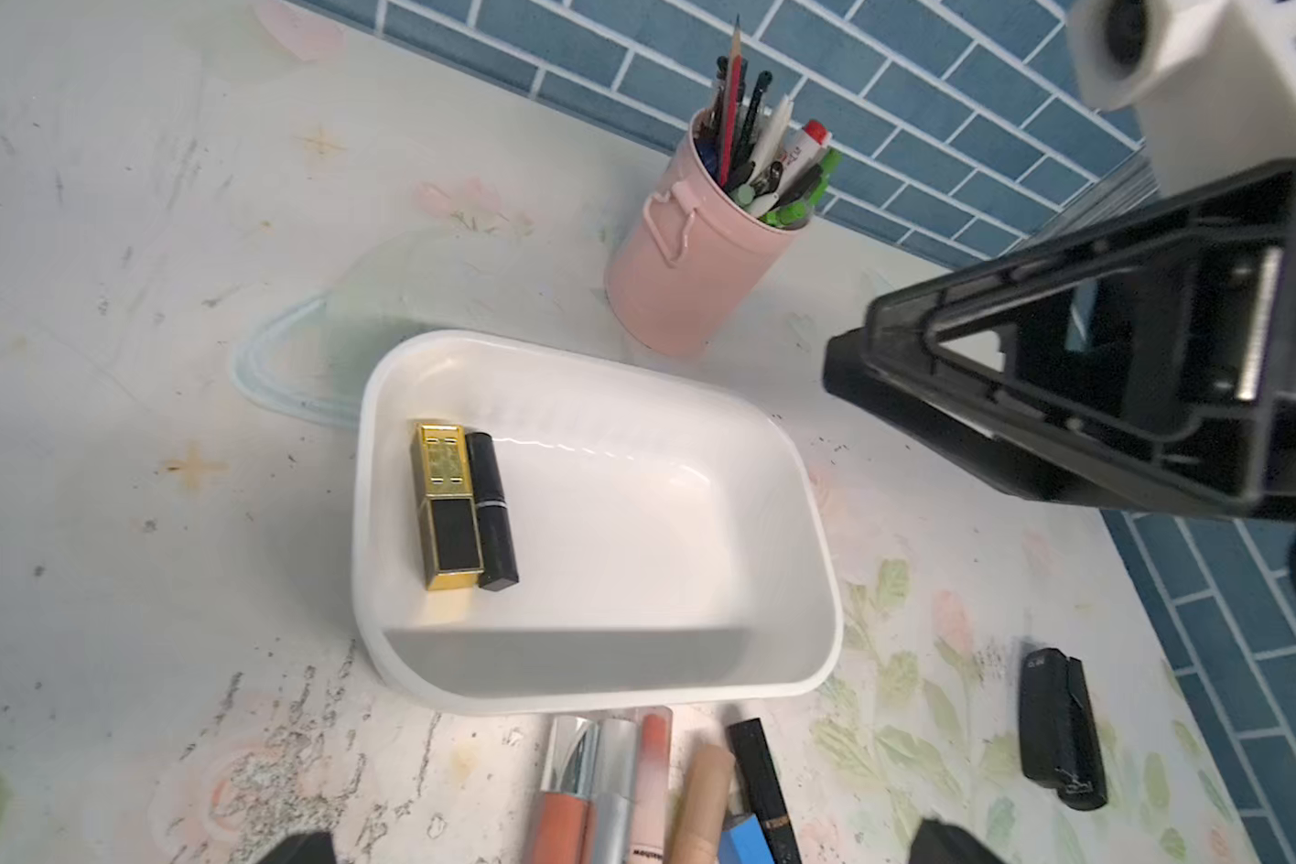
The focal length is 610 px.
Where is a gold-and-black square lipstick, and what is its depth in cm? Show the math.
Position in the image: (442, 457)
Opposite edges: (438, 423), (455, 587)
Apparent span = sqrt((455 - 438)^2 + (587 - 423)^2) = 165 px
Real span: about 7.9 cm
Depth = focal length * real span / apparent span = 610 * 7.9 / 165 = 29.2 cm
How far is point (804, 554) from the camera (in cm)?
35.3
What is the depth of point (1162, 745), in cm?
55.2
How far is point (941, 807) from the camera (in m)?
0.396
